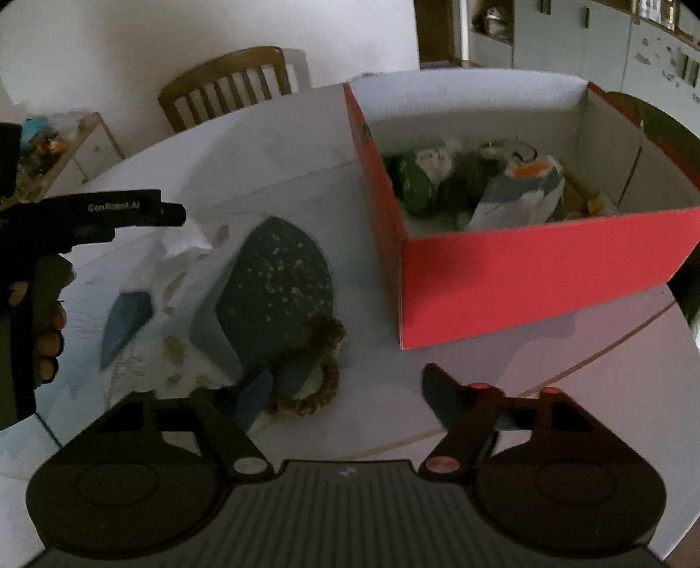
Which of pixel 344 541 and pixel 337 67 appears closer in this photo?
pixel 344 541

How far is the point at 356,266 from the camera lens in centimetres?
25.7

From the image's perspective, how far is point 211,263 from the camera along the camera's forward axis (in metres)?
0.286

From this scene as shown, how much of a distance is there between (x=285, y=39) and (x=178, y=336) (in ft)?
3.638

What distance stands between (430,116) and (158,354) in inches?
12.73

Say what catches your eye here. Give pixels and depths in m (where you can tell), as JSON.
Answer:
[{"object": "patterned pouch", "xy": [521, 192]}, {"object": "white table", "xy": [285, 131], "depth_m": 0.413}, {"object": "red cardboard box", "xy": [525, 271], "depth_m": 0.149}, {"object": "rope handle", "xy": [331, 377]}, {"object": "green packet", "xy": [414, 179], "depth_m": 0.259}]

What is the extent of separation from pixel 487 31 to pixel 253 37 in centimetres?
200.2

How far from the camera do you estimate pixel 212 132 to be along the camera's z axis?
0.466 m

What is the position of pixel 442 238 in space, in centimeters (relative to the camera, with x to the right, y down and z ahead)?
(3.8, -2.1, 12.6)

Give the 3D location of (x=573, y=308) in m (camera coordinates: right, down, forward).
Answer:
(0.163, 0.011, 0.196)

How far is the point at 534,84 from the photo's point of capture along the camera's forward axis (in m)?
0.245

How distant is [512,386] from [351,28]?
1239mm

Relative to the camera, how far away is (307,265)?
0.870ft

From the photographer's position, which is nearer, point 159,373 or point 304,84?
point 159,373

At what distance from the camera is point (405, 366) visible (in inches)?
8.08

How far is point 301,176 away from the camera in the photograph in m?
0.340

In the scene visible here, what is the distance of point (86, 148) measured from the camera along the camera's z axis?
2.559 feet

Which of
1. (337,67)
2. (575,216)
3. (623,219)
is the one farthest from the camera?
(337,67)
